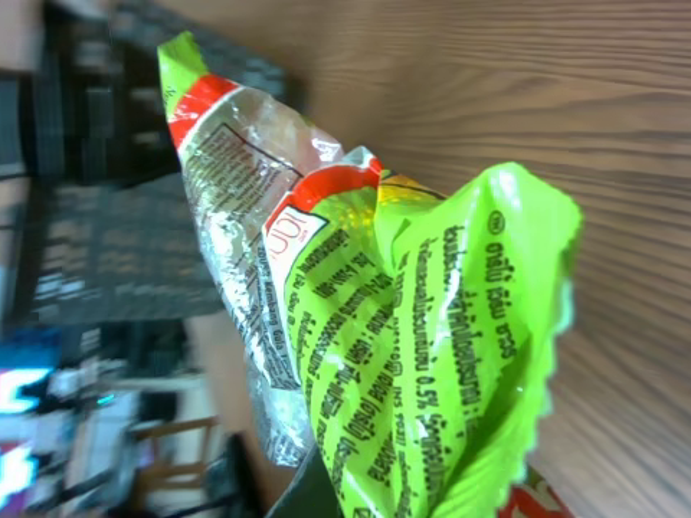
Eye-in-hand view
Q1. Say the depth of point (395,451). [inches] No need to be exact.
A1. Around 3 inches

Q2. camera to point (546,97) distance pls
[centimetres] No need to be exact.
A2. Around 27 centimetres

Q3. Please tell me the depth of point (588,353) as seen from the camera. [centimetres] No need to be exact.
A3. Around 23 centimetres

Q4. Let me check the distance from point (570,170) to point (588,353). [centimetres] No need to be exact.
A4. Around 10 centimetres

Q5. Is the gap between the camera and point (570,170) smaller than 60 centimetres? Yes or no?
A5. Yes

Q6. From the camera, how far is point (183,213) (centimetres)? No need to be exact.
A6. Around 57 centimetres

